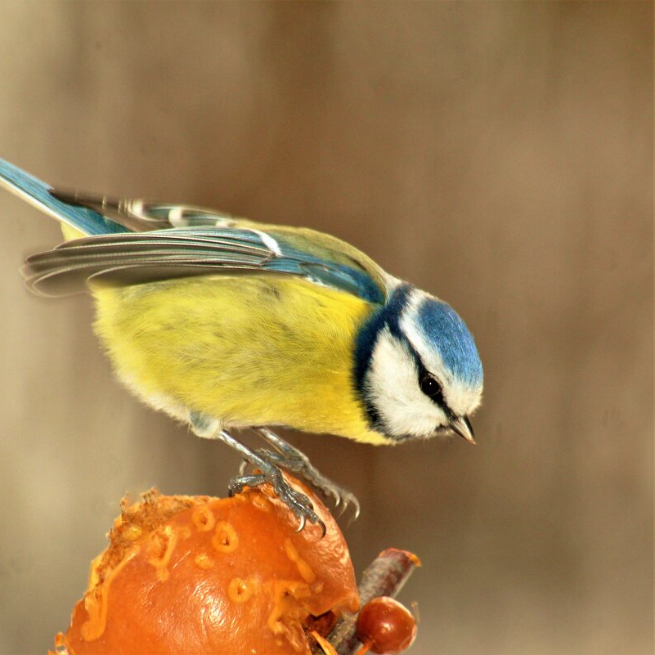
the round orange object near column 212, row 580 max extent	5 cm
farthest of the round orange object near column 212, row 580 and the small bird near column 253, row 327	The small bird
